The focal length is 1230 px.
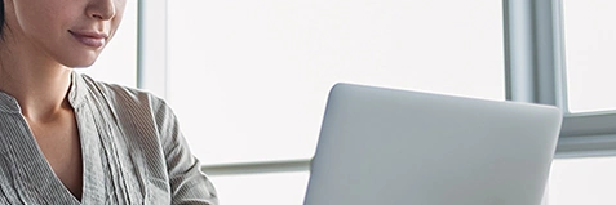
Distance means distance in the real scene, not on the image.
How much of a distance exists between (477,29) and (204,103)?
1.01 m

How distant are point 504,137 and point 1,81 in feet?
2.21

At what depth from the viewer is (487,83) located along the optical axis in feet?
10.4

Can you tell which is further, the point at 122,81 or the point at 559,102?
the point at 122,81

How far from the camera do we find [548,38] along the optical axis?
9.86ft

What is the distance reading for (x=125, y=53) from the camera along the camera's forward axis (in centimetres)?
400

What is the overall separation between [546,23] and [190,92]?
129cm

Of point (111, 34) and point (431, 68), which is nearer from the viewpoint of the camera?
point (111, 34)

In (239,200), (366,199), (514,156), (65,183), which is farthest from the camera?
(239,200)

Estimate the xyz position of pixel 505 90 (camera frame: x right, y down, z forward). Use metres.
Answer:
(0.48, -0.03, 3.05)

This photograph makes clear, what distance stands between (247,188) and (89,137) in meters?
2.14

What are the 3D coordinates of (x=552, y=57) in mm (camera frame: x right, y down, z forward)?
(576, -108, 2998)

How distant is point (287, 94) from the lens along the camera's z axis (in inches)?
143

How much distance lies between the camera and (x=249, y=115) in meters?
3.72

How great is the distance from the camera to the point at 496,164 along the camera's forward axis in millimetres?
1160

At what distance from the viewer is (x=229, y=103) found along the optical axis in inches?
149

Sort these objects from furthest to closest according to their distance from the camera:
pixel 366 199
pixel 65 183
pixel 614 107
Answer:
pixel 614 107 → pixel 65 183 → pixel 366 199

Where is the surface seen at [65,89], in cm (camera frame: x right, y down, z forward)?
(-31, -2, 156)

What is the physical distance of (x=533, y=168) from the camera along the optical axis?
1225 mm

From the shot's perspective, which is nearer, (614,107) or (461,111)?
(461,111)

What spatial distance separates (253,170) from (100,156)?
2042mm

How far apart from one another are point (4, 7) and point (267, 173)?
206 centimetres

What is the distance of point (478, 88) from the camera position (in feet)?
10.5
